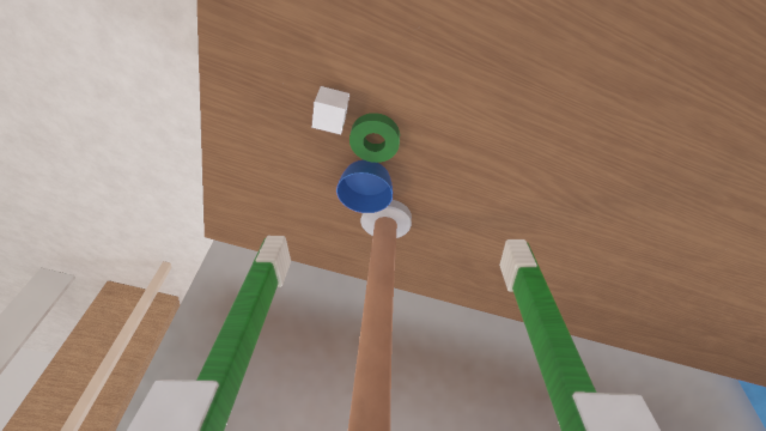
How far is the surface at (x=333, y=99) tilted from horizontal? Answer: approx. 89 degrees
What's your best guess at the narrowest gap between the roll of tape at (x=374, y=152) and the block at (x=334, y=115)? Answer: approx. 1.3 centimeters
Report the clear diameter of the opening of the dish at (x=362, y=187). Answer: approx. 8.5 centimeters
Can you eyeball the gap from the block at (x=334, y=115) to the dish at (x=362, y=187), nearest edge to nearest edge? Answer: approx. 6.8 centimeters
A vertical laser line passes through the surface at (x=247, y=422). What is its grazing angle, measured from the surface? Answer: approx. 0 degrees
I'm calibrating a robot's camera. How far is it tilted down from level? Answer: approx. 42 degrees
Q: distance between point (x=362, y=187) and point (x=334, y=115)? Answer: approx. 16.2 centimeters
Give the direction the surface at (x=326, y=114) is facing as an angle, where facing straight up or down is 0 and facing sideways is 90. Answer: approx. 0 degrees
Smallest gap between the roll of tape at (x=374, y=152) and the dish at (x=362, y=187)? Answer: approx. 0.8 centimeters
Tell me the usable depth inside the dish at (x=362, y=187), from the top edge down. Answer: approx. 3.5 centimeters
